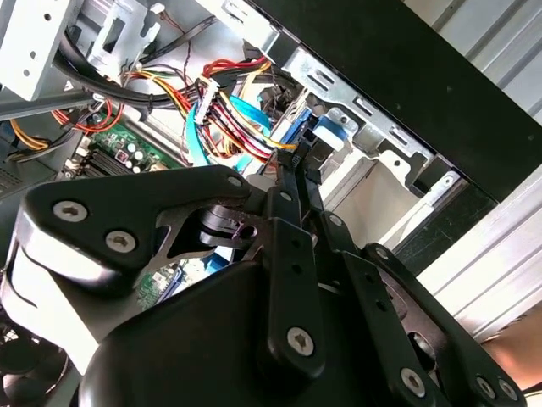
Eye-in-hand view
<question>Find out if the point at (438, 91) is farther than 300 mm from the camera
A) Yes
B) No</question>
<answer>B</answer>
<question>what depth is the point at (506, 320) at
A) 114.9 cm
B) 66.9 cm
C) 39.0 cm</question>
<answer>C</answer>
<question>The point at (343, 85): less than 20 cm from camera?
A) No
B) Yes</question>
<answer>B</answer>
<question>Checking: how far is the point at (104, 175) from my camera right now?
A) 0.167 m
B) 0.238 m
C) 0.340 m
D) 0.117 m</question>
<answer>C</answer>
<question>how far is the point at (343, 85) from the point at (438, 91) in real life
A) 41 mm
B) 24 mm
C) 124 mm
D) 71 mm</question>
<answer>A</answer>
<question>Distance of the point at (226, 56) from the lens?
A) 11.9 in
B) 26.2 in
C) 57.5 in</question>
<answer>A</answer>
